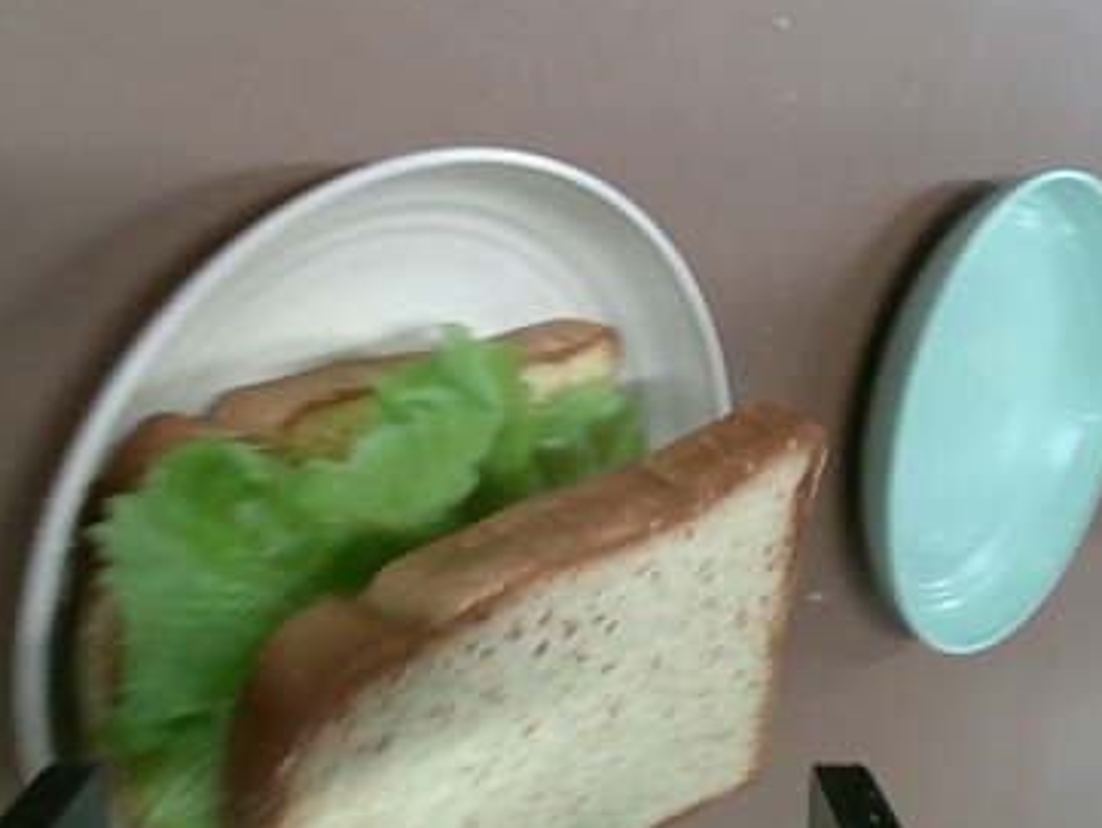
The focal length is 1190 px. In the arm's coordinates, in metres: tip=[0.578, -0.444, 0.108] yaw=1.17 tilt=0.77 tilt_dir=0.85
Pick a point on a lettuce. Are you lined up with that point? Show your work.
Lettuce: pixel (233, 539)
Where the gripper would land if it went straight down: (180, 574)
Offset right in the picture ≈ 0.011 m
Offset up in the picture ≈ 0.003 m
Picture right, in the arm's axes = (cos(yaw), sin(yaw)) = (cos(1.17), sin(1.17)) = (0.390, 0.921)
Picture up, in the arm's axes = (-sin(yaw), cos(yaw)) = (-0.921, 0.390)
Move = offset right × picture right + offset up × picture up = 0.011 × (0.390, 0.921) + 0.003 × (-0.921, 0.390) = (0.002, 0.011) m
Target = tip + move = (0.578, -0.444) + (0.002, 0.011) = (0.580, -0.433) m
Length of the move = √(0.002² + 0.011²) = 0.011 m
Lined up (within 0.02 m)? 0.011 < 0.02, so yes
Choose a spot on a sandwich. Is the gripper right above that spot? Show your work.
Sandwich: pixel (422, 640)
Where the gripper would land if it went straight down: (180, 574)
Offset right in the picture ≈ 0.029 m
Offset up in the picture ≈ -0.012 m
Picture right, in the arm's axes = (cos(yaw), sin(yaw)) = (cos(1.17), sin(1.17)) = (0.390, 0.921)
Picture up, in the arm's axes = (-sin(yaw), cos(yaw)) = (-0.921, 0.390)
Move = offset right × picture right + offset up × picture up = 0.029 × (0.390, 0.921) + (-0.012) × (-0.921, 0.390) = (0.022, 0.022) m
Target = tip + move = (0.578, -0.444) + (0.022, 0.022) = (0.600, -0.422) m
Length of the move = √(0.022² + 0.022²) = 0.031 m
Lined up (within 0.02 m)? 0.031 ≥ 0.02, so no
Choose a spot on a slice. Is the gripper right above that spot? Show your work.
Slice: pixel (544, 685)
Where the gripper would land if it went straight down: (180, 574)
Offset right in the picture ≈ 0.059 m
Offset up in the picture ≈ -0.035 m
Picture right, in the arm's axes = (cos(yaw), sin(yaw)) = (cos(1.17), sin(1.17)) = (0.390, 0.921)
Picture up, in the arm's axes = (-sin(yaw), cos(yaw)) = (-0.921, 0.390)
Move = offset right × picture right + offset up × picture up = 0.059 × (0.390, 0.921) + (-0.035) × (-0.921, 0.390) = (0.055, 0.041) m
Target = tip + move = (0.578, -0.444) + (0.055, 0.041) = (0.633, -0.403) m
Length of the move = √(0.055² + 0.041²) = 0.069 m
Lined up (within 0.02 m)? 0.069 ≥ 0.02, so no
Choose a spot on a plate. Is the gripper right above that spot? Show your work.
Plate: pixel (1011, 340)
Where the gripper would land if it went straight down: (180, 574)
Offset right in the picture ≈ 0.382 m
Offset up in the picture ≈ -0.046 m (as if seen from straight overhead; perspective puts the point's pixel above the landing spot)
Picture right, in the arm's axes = (cos(yaw), sin(yaw)) = (cos(1.17), sin(1.17)) = (0.390, 0.921)
Picture up, in the arm's axes = (-sin(yaw), cos(yaw)) = (-0.921, 0.390)
Move = offset right × picture right + offset up × picture up = 0.382 × (0.390, 0.921) + (-0.046) × (-0.921, 0.390) = (0.191, 0.334) m
Target = tip + move = (0.578, -0.444) + (0.191, 0.334) = (0.769, -0.110) m
Length of the move = √(0.191² + 0.334²) = 0.385 m
Lined up (within 0.02 m)? 0.385 ≥ 0.02, so no
